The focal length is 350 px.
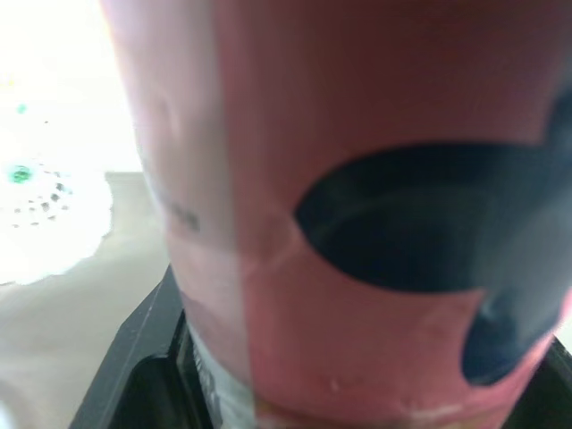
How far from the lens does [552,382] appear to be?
0.062m

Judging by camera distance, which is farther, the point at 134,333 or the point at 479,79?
the point at 134,333

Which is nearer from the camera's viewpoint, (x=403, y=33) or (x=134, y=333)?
(x=403, y=33)

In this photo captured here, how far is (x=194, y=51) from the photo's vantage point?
0.141 feet

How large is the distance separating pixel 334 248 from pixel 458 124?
22 millimetres

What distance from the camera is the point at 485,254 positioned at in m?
0.050

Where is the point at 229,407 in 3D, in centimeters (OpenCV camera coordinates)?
(-1.1, 3.4, 6.2)

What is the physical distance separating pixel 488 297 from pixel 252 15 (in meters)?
0.052

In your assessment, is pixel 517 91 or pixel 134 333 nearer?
pixel 517 91

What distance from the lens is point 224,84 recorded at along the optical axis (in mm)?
43

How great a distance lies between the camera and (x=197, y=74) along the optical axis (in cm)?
4.4

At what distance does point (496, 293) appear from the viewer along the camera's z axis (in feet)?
0.178

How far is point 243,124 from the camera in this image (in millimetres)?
44

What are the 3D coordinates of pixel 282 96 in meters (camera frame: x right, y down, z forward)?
(-0.001, -0.014, 0.042)

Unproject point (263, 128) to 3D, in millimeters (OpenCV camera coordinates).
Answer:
(-3, -11, 44)

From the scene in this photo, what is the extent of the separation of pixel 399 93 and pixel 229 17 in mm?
21

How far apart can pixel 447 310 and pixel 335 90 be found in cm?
3.6

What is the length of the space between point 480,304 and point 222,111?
4.8 cm

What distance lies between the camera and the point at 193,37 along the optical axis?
0.042 meters

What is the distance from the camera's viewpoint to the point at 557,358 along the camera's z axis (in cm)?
6.4
